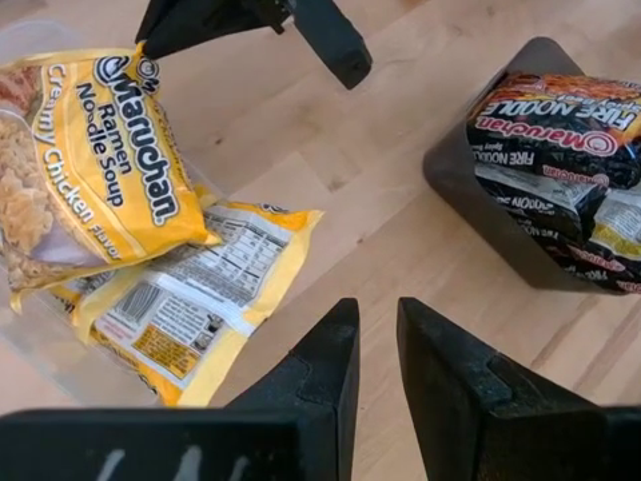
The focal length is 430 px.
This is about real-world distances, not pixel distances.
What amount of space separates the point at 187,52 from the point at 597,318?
44.8 centimetres

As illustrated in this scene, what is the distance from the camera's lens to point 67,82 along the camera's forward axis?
23.8 centimetres

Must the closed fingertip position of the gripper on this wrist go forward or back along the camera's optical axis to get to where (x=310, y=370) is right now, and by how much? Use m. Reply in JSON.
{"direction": "back", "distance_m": 0.042}

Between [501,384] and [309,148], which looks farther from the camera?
[309,148]

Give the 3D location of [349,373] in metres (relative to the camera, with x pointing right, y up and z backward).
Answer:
(0.005, -0.021, -0.068)

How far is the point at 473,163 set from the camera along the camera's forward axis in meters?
0.336

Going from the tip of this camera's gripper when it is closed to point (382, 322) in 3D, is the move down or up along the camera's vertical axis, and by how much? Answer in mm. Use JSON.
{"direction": "down", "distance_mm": 48}

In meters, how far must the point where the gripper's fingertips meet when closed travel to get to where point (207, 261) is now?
0.156

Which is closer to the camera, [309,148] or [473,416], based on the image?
[473,416]

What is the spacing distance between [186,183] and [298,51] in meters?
0.191

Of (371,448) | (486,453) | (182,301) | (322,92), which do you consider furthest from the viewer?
(322,92)

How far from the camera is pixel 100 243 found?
0.237 meters

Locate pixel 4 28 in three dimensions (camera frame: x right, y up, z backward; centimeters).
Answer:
(-22.2, 14.9, -31.5)

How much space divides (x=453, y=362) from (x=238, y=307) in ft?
0.540

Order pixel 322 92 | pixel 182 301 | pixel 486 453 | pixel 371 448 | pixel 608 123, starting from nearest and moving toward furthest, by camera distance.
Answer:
pixel 486 453 < pixel 182 301 < pixel 608 123 < pixel 371 448 < pixel 322 92

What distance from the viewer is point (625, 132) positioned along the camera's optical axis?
0.280 m

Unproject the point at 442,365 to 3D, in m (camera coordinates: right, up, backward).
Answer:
(0.020, -0.021, -0.071)

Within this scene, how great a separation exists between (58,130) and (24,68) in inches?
1.53

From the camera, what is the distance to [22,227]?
0.236 m

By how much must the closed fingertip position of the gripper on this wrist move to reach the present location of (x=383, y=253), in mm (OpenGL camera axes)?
(38, 9, -256)

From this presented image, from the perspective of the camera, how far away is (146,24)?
24.9 centimetres

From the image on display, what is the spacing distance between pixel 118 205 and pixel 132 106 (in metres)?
0.054

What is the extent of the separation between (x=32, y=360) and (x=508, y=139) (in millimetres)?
358

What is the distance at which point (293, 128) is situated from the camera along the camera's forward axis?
1.184 ft

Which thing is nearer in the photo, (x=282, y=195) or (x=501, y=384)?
(x=501, y=384)

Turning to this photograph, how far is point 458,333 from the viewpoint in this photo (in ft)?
0.267

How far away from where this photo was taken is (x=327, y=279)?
0.348m
